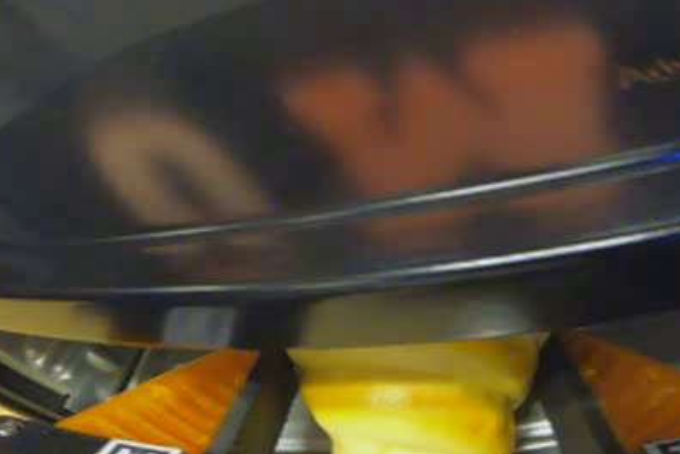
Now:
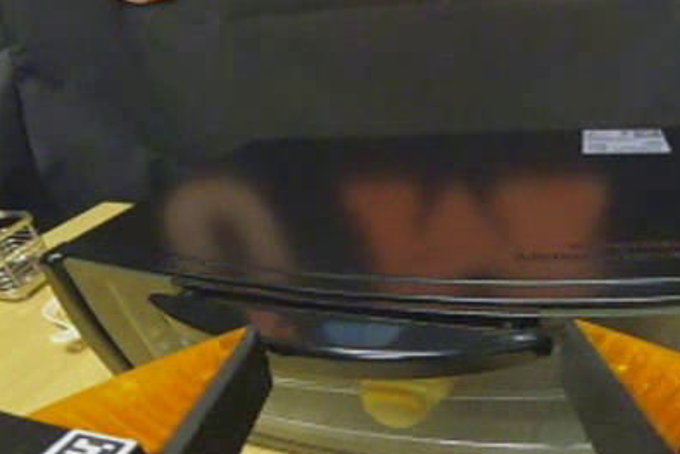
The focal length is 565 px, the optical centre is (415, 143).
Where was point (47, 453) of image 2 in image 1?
on the gripper
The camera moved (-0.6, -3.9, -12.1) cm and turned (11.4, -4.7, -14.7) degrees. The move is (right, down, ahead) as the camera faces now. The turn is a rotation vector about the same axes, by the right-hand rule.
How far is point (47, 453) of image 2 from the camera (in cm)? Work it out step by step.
Match in image 1: it moves with the camera, so can't triangulate
Depth by eye ≈ 6.5 cm
